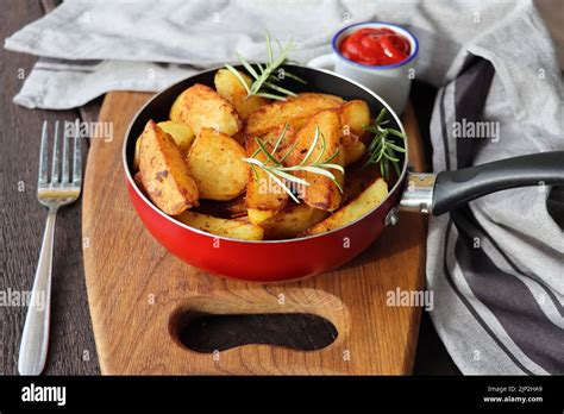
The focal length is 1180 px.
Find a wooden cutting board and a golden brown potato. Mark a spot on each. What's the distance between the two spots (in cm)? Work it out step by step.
Wooden cutting board: pixel (187, 292), depth ≈ 73.5 cm
Golden brown potato: pixel (332, 145), depth ≈ 70.4 cm
Gap in the image plane ≈ 12.7 cm
Depth gap = 73.5 - 70.4 = 3.1 cm
Straight-line distance = √(gap in the image plane² + depth gap²) = √(12.7² + 3.1²) = 13.1 cm
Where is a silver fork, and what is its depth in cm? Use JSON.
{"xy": [42, 283], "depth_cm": 74.8}
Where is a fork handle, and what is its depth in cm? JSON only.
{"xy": [38, 308], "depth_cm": 73.6}
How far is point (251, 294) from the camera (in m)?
0.736
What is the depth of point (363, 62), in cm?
86.2
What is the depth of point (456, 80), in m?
0.864
